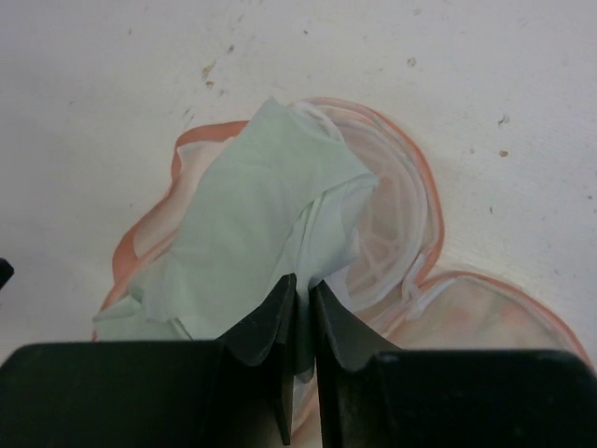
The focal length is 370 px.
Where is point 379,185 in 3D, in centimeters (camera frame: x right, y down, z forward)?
(6.1, -3.7, 30.5)

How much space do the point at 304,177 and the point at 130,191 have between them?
230mm

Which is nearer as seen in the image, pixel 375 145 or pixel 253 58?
pixel 375 145

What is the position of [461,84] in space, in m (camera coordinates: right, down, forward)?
(0.130, -0.122, 0.305)

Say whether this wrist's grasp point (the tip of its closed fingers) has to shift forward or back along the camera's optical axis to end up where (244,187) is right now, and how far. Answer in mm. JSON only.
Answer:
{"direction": "forward", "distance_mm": 45}

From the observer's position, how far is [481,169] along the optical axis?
11.62 inches

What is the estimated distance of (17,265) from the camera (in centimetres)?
34.6

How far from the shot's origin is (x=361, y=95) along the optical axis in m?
0.316

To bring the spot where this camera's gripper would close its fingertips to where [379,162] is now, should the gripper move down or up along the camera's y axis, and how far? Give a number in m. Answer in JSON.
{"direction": "up", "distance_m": 0.074}

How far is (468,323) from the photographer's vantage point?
0.284 m

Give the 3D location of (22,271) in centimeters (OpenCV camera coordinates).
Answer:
(-26.9, 3.9, 34.5)

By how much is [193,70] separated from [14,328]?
29.4 cm

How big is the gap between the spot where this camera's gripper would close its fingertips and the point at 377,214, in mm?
168

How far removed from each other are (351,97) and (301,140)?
15.9cm

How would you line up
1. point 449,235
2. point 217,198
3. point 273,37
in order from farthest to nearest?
point 273,37
point 449,235
point 217,198

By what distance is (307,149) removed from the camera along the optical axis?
178 mm

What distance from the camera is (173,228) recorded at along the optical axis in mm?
326

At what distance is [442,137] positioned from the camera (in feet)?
0.991

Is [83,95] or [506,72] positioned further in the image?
[83,95]

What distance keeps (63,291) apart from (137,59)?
9.08 inches

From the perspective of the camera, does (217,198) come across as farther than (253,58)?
No

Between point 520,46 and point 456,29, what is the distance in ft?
0.175

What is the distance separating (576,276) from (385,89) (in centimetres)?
21.2

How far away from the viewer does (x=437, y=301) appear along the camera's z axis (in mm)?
289

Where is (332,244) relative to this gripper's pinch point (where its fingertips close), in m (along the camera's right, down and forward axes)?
(0.012, -0.012, 0.002)

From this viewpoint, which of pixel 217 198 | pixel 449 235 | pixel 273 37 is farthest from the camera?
pixel 273 37

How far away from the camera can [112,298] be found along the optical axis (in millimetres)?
326
